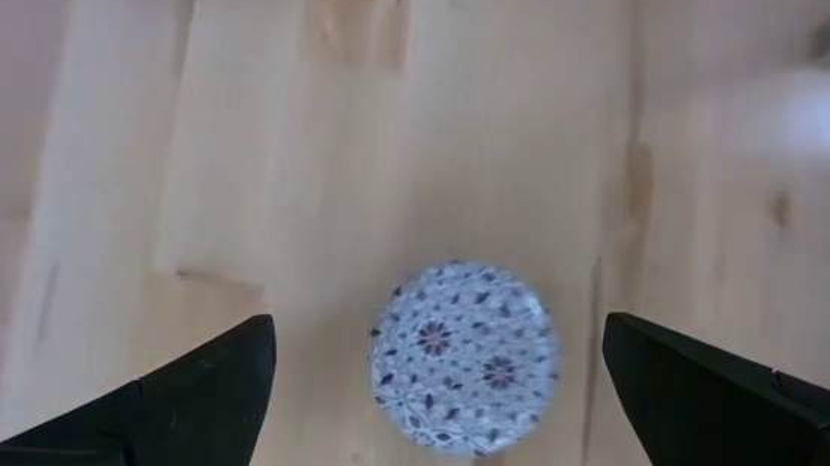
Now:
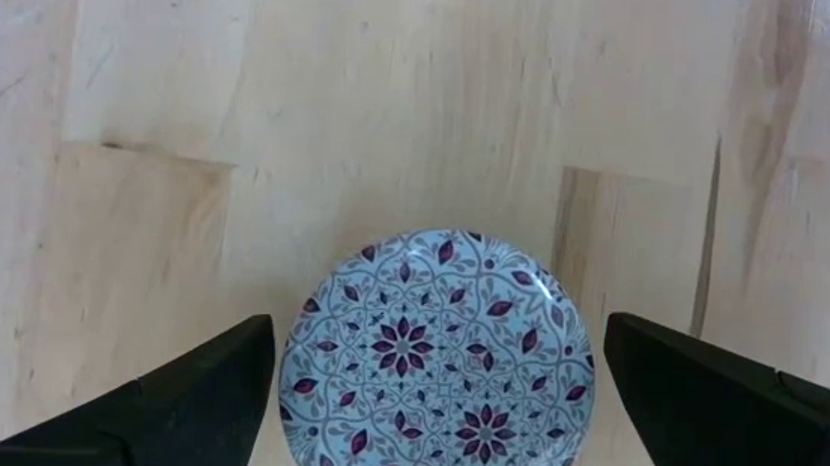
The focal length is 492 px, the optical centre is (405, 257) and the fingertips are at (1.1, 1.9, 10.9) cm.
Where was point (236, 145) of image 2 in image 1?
[266, 270]
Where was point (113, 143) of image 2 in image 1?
[184, 272]
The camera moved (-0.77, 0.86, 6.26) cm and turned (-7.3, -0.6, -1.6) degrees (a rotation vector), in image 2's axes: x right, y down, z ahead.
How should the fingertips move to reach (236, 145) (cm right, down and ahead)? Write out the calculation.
In image 1: (266, 270)
Lens distortion: small
Corrected for the turn = (266, 270) rotated by (7.3, 0.6, 1.6) degrees = (271, 203)
Parallax in y = 203 - 145 = 58 px
Pixels from centre = 203 - 257 = -54 px
Depth = (focal length * move down - pixels from centre * move ahead) / parallax = (492 * 0.86 - (-54) * 6.26) / 58 = (423.12 - (-338.04)) / 58 = 761.16 / 58 = 13.1 cm
Right of the camera = (x - centre x) * depth / focal length = (236 - 405) * 13.1 / 492 = -4.5 cm
Down from the camera = (y - centre y) * depth / focal length = (145 - 257) * 13.1 / 492 = -3.0 cm
Offset = (right, down, depth) - fingertips = (-4.5, -3.0, 13.1) - (1.1, 1.9, 10.9) = (-5.6, -4.9, 2.2) cm
Between the fingers? no
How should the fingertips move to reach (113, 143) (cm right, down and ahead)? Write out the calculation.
In image 1: (184, 272)
Lens distortion: small
Corrected for the turn = (184, 272) rotated by (7.3, 0.6, 1.6) degrees = (190, 203)
Parallax in x = 190 - 113 = 77 px
Pixels from centre = 190 - 405 = -215 px
Depth = (focal length * move right - pixels from centre * move ahead) / parallax = (492 * (-0.77) - (-215) * 6.26) / 77 = (-378.84 - (-1345.9)) / 77 = 967.06 / 77 = 12.6 cm
Right of the camera = (x - centre x) * depth / focal length = (113 - 405) * 12.6 / 492 = -7.5 cm
Down from the camera = (y - centre y) * depth / focal length = (143 - 257) * 12.6 / 492 = -2.9 cm
Offset = (right, down, depth) - fingertips = (-7.5, -2.9, 12.6) - (1.1, 1.9, 10.9) = (-8.6, -4.8, 1.7) cm
Between the fingers? no
